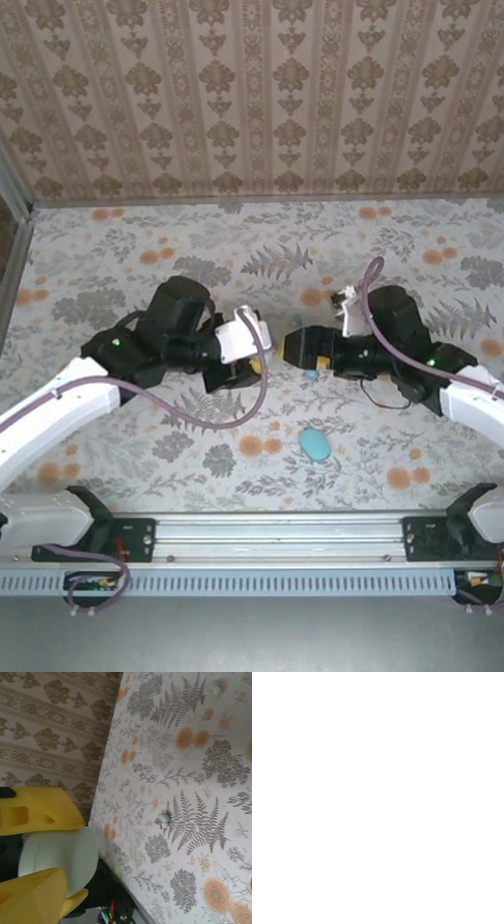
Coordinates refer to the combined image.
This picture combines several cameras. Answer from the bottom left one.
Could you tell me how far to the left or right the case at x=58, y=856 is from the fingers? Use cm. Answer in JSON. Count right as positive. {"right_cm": -5}
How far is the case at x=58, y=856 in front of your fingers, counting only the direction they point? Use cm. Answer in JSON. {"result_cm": 1}
